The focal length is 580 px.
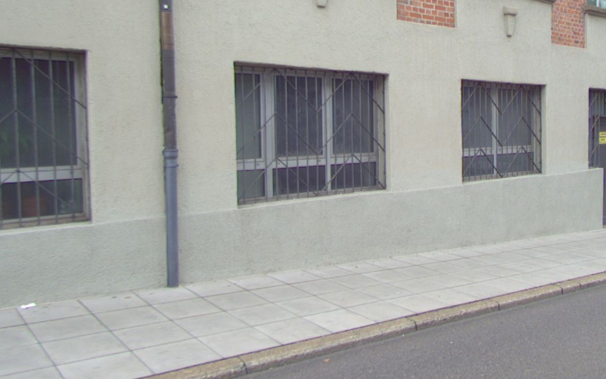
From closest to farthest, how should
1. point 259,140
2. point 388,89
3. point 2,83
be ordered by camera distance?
point 2,83, point 259,140, point 388,89

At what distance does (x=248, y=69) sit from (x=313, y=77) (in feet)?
3.08

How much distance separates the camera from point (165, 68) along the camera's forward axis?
19.7 feet

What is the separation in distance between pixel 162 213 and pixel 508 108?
6189 mm

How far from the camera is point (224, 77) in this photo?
6443mm

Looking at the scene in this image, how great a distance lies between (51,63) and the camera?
568 cm

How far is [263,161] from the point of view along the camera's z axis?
7077mm

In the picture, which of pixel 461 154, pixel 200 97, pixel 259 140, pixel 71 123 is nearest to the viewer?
pixel 71 123

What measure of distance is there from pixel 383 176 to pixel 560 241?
12.0 ft

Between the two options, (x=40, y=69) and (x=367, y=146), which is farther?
(x=367, y=146)

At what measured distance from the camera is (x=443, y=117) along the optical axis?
847cm

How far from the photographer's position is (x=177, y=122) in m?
6.04

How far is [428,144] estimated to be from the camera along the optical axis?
27.2 feet

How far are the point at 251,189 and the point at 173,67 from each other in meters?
1.87

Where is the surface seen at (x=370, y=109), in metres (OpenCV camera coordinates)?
(0.97, -1.08, 8.03)

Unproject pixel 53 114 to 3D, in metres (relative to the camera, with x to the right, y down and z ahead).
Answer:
(-2.36, -0.70, 5.80)

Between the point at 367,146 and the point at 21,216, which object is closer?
the point at 21,216

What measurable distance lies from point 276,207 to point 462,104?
360 centimetres

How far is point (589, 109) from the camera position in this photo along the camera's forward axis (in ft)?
35.4

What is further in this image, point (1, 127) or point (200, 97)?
point (200, 97)

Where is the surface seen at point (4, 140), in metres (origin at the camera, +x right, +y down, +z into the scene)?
(-2.71, -0.44, 5.63)

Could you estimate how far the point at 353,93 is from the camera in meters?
7.76

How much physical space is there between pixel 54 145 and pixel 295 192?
281cm
